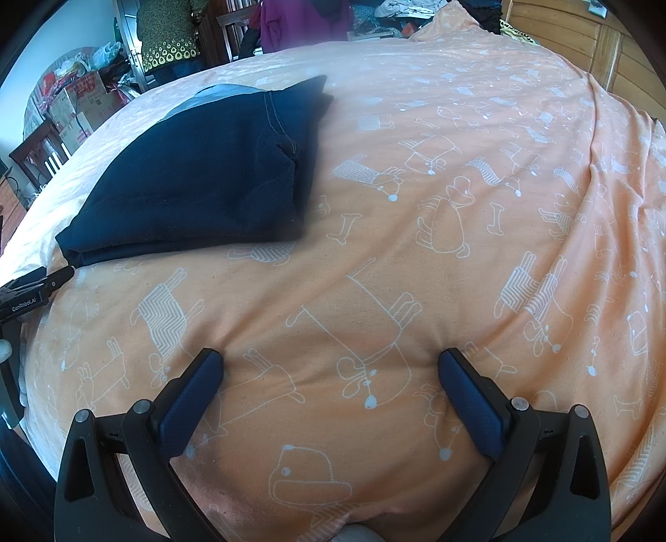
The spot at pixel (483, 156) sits 6.5 in from the camera.
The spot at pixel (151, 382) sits 3.6 in from the camera.
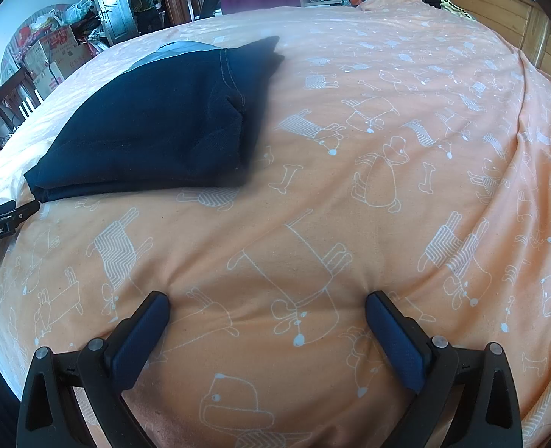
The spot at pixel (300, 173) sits 5.2 in from the camera.
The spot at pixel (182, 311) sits 3.6 in from the camera.
